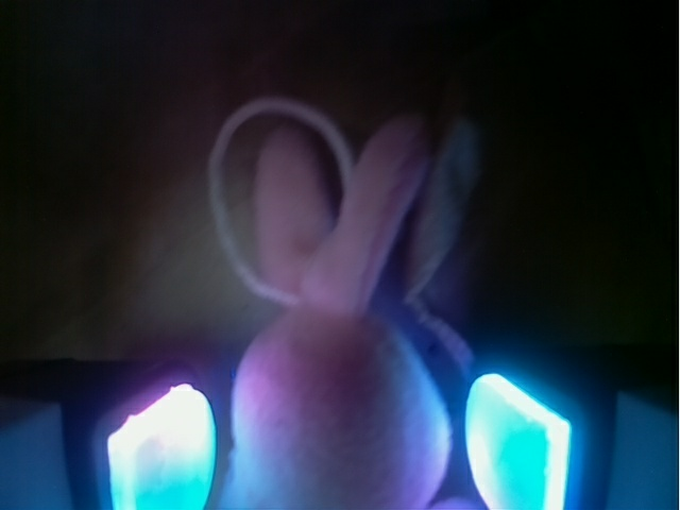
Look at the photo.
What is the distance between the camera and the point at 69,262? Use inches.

3 in

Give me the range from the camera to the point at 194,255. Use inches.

3 in

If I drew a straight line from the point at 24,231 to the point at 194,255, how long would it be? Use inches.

2 in

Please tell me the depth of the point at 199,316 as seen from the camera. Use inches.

3 in

